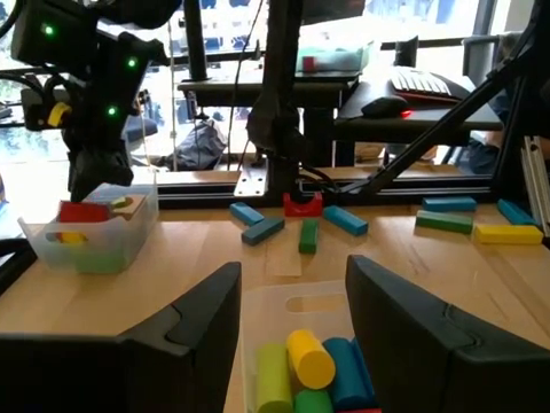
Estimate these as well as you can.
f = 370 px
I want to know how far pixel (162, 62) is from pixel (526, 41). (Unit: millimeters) 483 millimeters
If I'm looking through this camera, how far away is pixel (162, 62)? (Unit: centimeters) 42.4 centimeters
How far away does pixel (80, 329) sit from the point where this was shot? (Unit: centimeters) 39.3 centimeters
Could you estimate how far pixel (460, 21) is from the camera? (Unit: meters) 3.178 meters
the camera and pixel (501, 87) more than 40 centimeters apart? yes
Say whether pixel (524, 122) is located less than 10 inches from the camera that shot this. no
